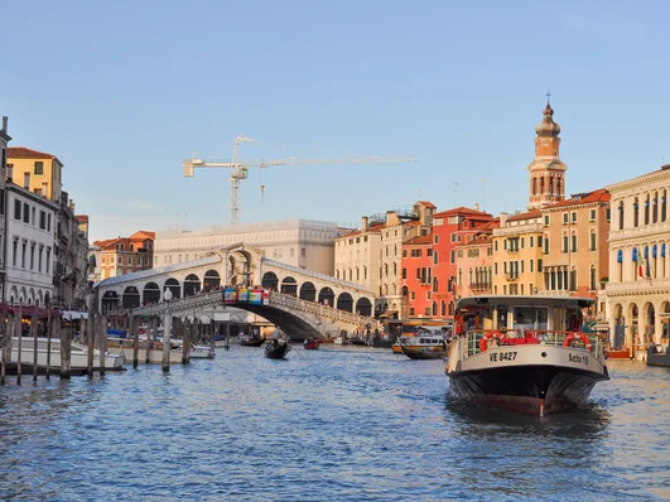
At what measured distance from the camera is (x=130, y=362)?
169ft

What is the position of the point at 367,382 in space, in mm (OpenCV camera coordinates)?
(976, 3924, 42212)

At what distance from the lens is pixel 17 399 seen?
30.4 meters

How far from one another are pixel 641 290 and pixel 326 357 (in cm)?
1576

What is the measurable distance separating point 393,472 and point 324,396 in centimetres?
1534

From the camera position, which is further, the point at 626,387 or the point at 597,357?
the point at 626,387

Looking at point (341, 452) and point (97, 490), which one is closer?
point (97, 490)

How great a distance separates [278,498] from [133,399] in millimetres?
14819

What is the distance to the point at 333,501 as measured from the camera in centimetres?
1745

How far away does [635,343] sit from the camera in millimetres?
69815

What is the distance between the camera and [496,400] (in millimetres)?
27100

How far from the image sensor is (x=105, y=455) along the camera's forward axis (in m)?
21.2

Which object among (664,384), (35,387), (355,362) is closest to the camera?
(35,387)

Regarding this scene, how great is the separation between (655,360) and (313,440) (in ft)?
114

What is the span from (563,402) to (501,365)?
1.81 metres

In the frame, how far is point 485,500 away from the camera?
1753cm

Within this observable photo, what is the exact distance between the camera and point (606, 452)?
881 inches

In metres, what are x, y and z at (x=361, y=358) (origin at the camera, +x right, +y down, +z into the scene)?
(1.25, 5.07, 66.68)

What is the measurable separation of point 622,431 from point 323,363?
33655 millimetres

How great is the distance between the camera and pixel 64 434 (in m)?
23.8

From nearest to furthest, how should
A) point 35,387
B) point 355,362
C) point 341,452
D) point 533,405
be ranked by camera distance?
1. point 341,452
2. point 533,405
3. point 35,387
4. point 355,362

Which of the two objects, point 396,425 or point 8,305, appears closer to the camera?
point 396,425

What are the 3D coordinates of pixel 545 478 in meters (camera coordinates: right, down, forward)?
(2.87, 3.10, 19.27)
